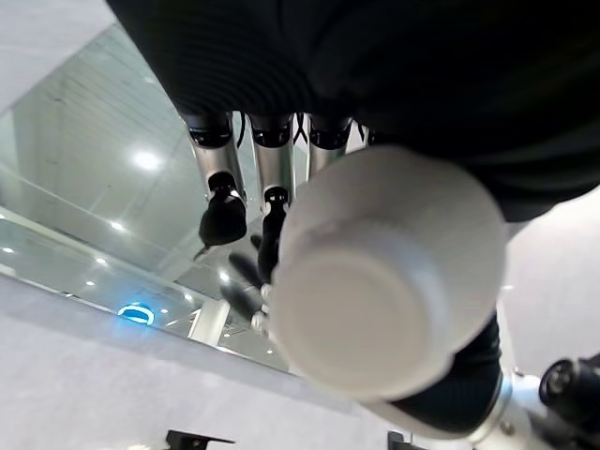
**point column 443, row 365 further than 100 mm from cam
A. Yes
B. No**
B. No

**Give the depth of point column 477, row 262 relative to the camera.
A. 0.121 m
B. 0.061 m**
B. 0.061 m

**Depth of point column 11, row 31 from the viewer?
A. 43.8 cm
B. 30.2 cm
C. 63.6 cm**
A. 43.8 cm

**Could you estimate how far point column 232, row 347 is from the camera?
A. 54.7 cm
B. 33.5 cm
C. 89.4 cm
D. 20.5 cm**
A. 54.7 cm

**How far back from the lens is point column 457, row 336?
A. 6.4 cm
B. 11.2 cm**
A. 6.4 cm

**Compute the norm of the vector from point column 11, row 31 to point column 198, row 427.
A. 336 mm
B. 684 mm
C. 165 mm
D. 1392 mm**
B. 684 mm

